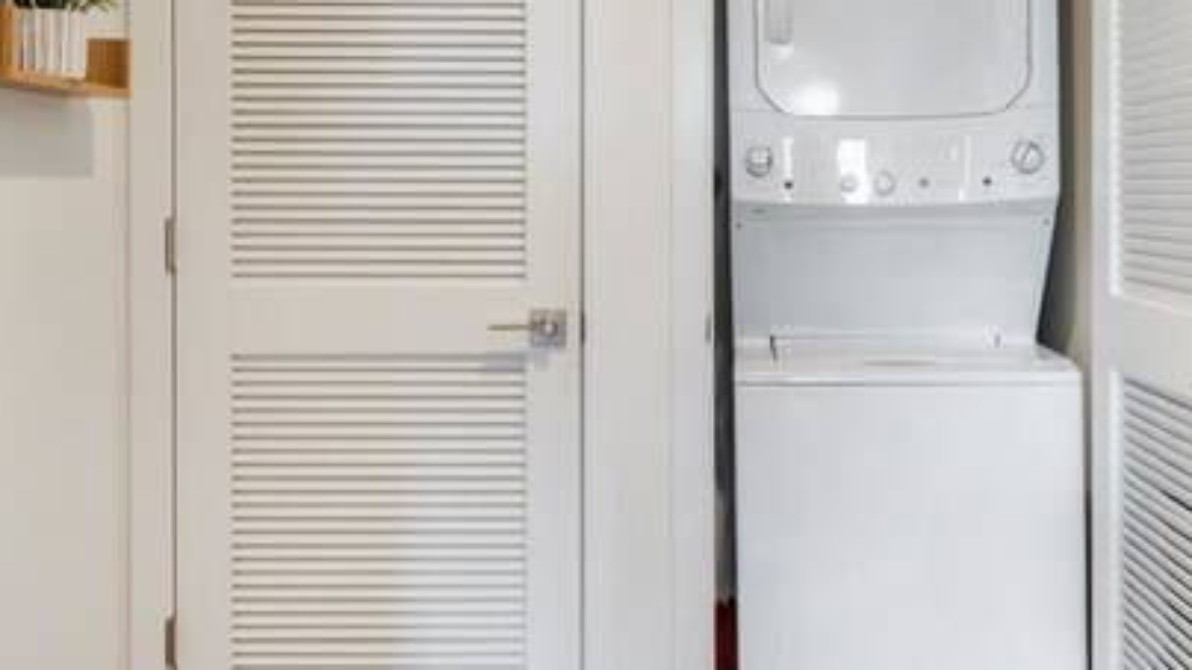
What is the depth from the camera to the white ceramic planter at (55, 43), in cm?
174.5
